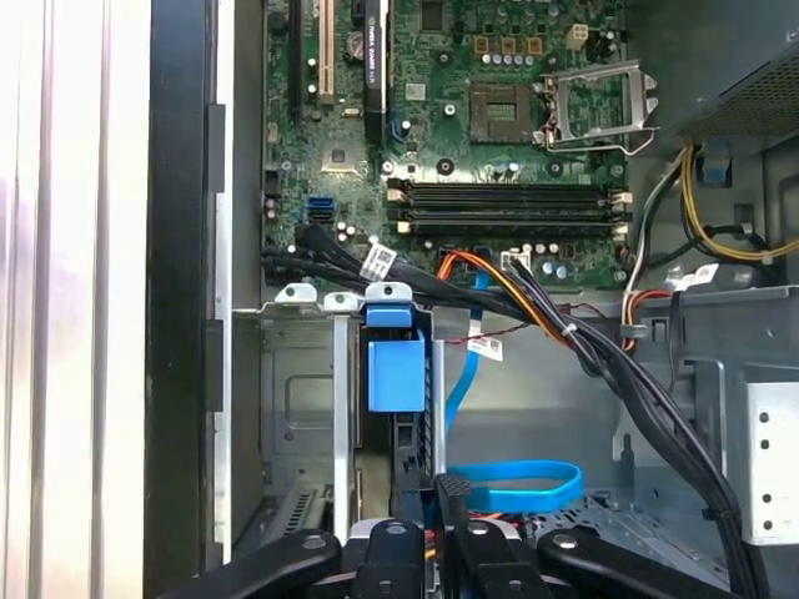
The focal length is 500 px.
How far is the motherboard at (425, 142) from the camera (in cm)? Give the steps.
True size ≈ 23.7 cm
Edge pixels: (265, 141), (622, 145)
Size in pixels = √((622 − 265)² + (145 − 141)²) = 357 px
Depth = focal length × true size / size in pixels = 500 × 23.7 / 357 = 33.2 cm
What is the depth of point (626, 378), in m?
0.249
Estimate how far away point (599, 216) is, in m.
0.326
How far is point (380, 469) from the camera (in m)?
0.188
